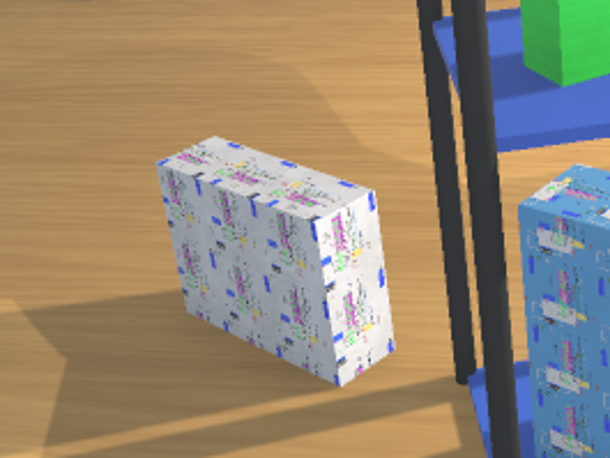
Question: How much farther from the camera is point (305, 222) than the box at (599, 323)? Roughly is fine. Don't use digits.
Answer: Seven inches.

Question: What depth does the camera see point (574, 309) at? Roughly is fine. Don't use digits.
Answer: Thirty-one inches.

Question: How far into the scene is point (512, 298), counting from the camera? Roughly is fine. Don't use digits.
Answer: Forty-three inches.

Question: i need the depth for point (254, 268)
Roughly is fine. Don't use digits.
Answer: Forty-one inches.

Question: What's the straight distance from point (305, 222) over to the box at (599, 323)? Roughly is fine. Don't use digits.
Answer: Eleven inches.

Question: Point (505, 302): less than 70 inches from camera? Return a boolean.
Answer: True

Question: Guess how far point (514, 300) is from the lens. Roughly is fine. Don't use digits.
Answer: Forty-three inches.

